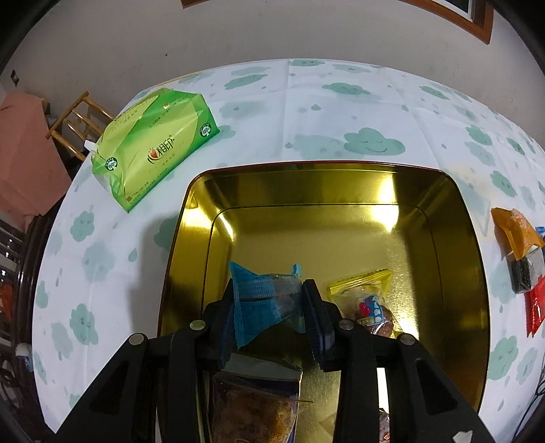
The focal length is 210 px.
What's the depth to pixel [426, 319]? Measure in millimetres. Leave out the unit.
109
Pixel [207, 361] and pixel [309, 206]: which one is nearer to the camera?
pixel [207, 361]
Okay, pixel [394, 139] versus pixel [270, 250]: which one's closer to the camera?
pixel [270, 250]
how far away is pixel [340, 186] from the camera in this shot
Measure in millimetres. Leave out the unit.
130
If you stretched a string from pixel [338, 215] straight to pixel [309, 206], how long would it be? Measure in millimetres. Leave out the unit.
23
Depth of pixel [338, 215] from the viewer? Measure in millimetres. Leave out the unit.
148
